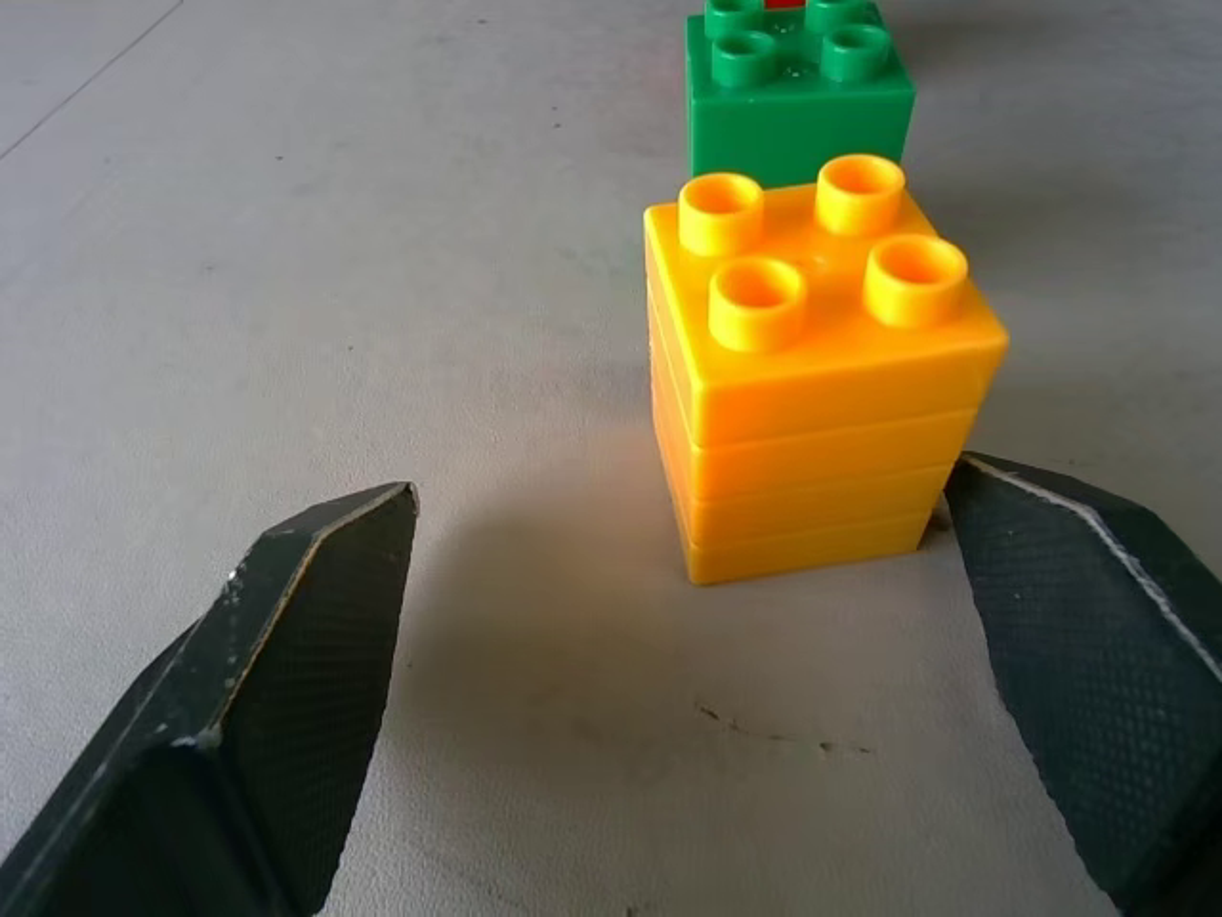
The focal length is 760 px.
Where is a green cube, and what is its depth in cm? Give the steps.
Location: (799, 96)
Endpoints: (686, 93), (913, 93)
Size in pixels = 913 − 686 = 227 px
Real size ≈ 3.3 cm
Distance from the camera = focal length × real size / size in pixels = 760 × 3.3 / 227 = 11.0 cm
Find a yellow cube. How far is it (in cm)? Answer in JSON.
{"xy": [814, 373], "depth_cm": 7.5}
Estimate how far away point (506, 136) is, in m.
0.173
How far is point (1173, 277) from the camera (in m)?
0.124
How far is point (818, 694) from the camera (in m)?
0.091
